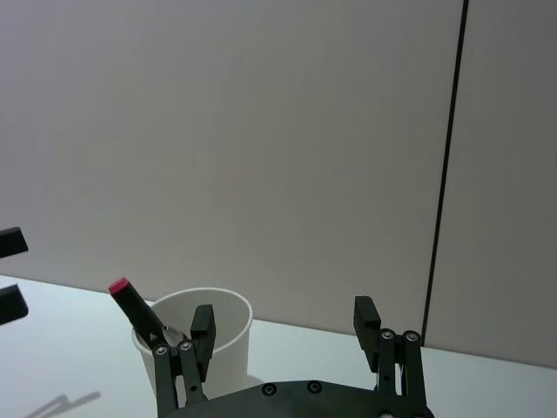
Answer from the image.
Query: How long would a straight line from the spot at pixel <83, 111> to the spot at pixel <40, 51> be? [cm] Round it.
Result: 8 centimetres
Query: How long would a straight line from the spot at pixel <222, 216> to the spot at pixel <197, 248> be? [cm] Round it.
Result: 6 centimetres
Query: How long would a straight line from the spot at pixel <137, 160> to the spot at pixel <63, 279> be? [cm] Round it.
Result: 27 centimetres
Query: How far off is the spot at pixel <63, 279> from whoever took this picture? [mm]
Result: 540 millimetres
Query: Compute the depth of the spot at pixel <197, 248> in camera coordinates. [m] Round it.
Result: 0.44 metres
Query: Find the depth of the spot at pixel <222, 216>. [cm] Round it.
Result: 41 centimetres
